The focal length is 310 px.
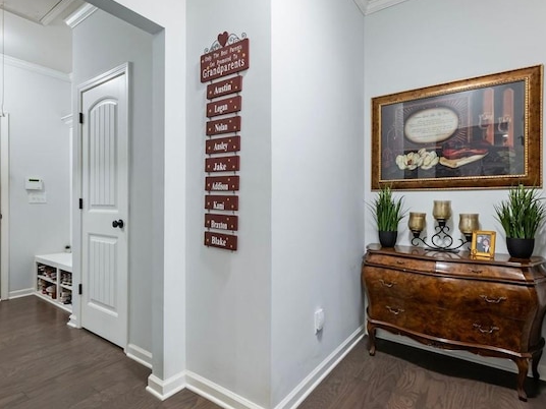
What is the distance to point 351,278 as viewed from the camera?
2416 mm

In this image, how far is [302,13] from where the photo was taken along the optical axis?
1.76 metres

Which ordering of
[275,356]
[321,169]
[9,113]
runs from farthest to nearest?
[9,113] > [321,169] > [275,356]

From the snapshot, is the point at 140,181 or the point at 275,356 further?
the point at 140,181

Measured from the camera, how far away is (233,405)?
168 cm

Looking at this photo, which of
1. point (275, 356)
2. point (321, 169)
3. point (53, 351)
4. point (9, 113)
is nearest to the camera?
point (275, 356)

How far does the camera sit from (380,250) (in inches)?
87.1

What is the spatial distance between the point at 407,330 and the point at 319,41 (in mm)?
1956

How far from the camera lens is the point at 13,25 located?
300cm

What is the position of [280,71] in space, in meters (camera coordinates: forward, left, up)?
(1.58, -0.04, 0.68)

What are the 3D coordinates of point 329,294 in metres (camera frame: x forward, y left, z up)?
(2.09, -0.38, -0.60)

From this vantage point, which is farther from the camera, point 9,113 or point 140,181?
point 9,113

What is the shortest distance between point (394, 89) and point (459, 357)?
2062 mm

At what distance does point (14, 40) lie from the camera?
10.7 ft

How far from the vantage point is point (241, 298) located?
1.65 metres

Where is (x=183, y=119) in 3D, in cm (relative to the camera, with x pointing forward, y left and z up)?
(189, 54, 52)

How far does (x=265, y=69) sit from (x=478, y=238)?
1.68 meters

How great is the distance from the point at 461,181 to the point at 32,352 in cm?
336

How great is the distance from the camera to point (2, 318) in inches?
118

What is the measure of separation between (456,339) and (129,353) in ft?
7.20

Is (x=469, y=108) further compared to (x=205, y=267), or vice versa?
(x=469, y=108)

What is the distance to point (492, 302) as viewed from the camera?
1.77 meters

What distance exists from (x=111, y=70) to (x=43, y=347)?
2186 mm
